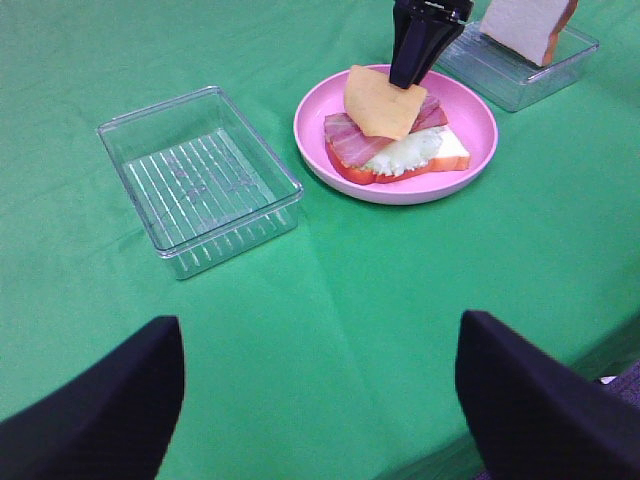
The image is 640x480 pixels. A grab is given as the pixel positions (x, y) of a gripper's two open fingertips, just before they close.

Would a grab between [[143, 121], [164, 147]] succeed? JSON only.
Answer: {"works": true}

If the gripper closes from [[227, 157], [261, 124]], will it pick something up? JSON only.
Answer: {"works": true}

